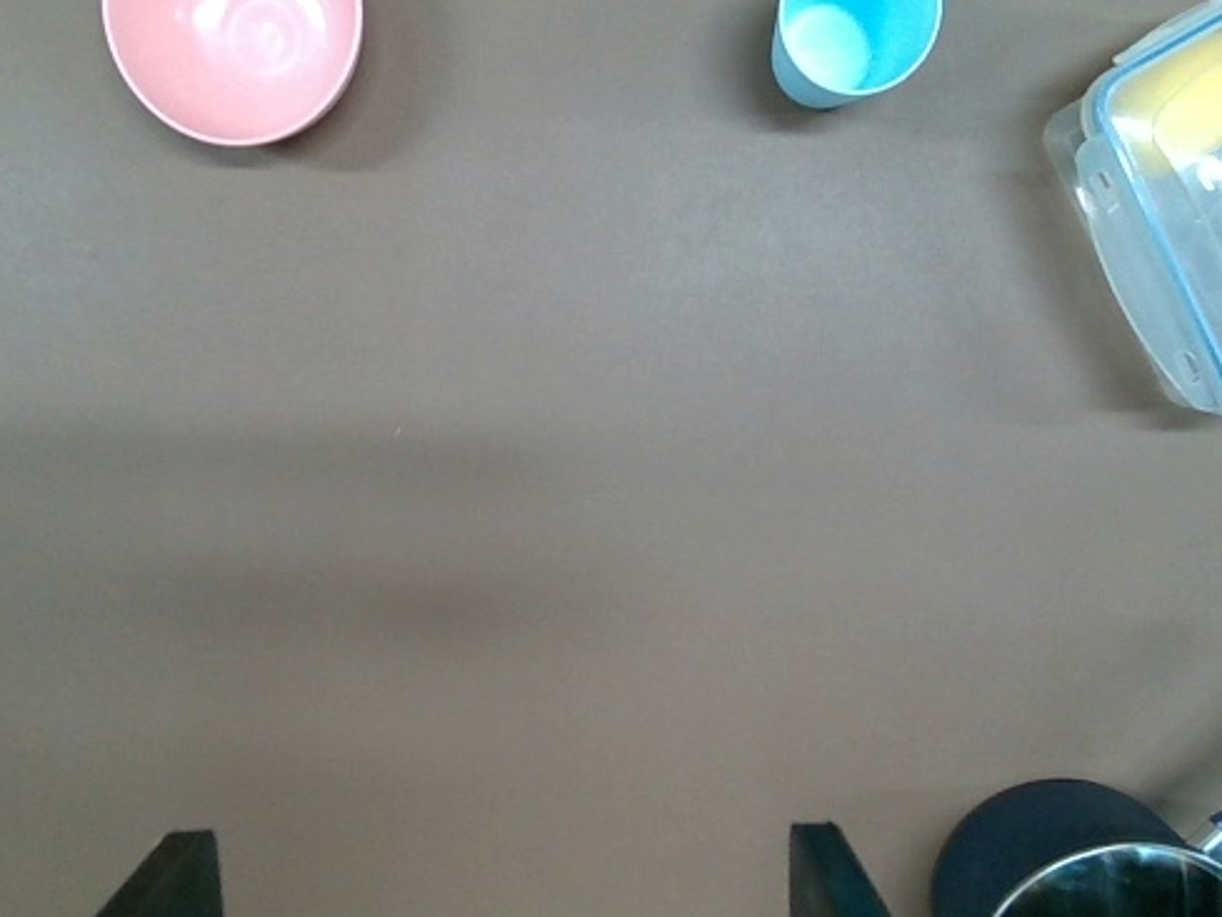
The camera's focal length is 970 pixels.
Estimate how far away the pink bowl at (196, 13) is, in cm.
49.3
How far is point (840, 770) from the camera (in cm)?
60.2
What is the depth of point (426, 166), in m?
0.548
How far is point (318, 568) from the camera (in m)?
0.590
